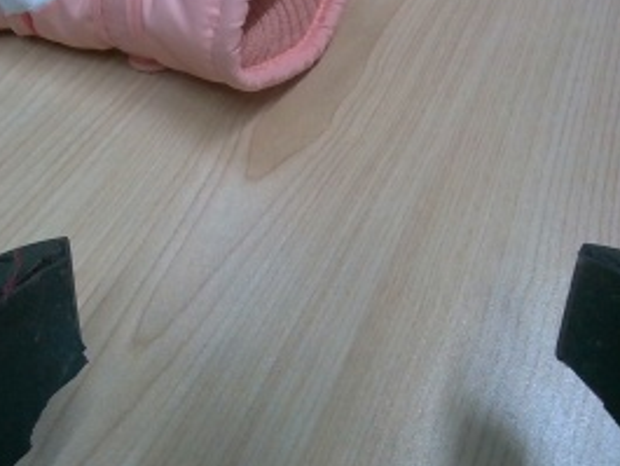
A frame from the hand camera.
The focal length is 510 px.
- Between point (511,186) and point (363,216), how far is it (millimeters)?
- roughly 44 millimeters
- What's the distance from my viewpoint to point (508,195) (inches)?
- roughly 5.9 inches
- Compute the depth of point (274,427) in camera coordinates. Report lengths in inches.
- roughly 4.3 inches
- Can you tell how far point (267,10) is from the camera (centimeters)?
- roughly 17.9 centimeters
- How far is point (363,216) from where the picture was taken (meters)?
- roughly 0.144 meters
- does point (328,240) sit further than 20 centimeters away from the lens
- nope
